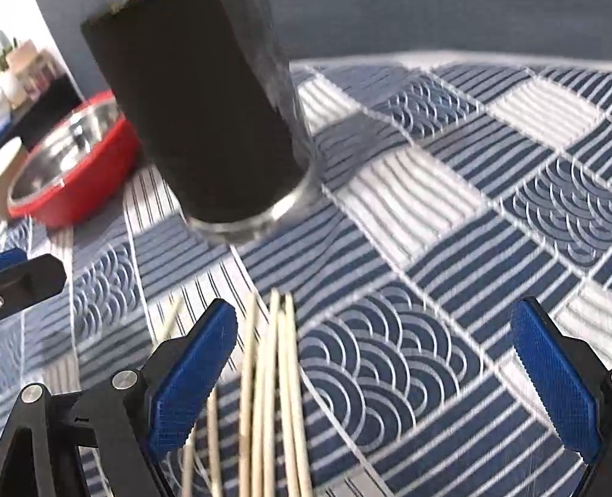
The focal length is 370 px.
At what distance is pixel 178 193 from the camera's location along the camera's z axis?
0.776ft

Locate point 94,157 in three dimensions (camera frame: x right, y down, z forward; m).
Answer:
(-0.177, -0.067, 0.265)

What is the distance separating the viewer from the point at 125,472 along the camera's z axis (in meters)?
0.05

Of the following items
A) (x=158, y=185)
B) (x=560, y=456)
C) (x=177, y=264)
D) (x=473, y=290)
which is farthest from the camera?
(x=158, y=185)

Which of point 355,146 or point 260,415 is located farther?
point 355,146

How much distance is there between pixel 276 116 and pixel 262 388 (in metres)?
0.15

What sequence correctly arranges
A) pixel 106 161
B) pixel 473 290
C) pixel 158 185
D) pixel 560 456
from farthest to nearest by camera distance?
1. pixel 158 185
2. pixel 106 161
3. pixel 473 290
4. pixel 560 456

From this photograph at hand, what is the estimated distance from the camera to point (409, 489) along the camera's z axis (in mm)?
134

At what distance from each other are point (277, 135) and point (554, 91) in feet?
0.78

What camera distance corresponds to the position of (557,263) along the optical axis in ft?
0.56

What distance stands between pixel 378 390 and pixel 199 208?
15.6 cm

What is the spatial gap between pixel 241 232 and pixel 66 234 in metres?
0.21

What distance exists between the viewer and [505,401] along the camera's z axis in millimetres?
142

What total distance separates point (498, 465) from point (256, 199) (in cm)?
19.6

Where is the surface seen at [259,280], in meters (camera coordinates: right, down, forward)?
(-0.028, 0.020, 0.222)

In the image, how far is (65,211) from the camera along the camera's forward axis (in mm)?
281

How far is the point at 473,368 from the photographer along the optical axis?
0.16 m

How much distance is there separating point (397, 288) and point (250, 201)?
0.10m

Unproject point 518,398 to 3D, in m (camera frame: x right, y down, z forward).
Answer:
(0.093, 0.072, 0.140)

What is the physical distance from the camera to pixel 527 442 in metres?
0.13

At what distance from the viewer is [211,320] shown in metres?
0.10

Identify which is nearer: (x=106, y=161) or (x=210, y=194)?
(x=210, y=194)

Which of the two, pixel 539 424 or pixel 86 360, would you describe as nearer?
pixel 539 424
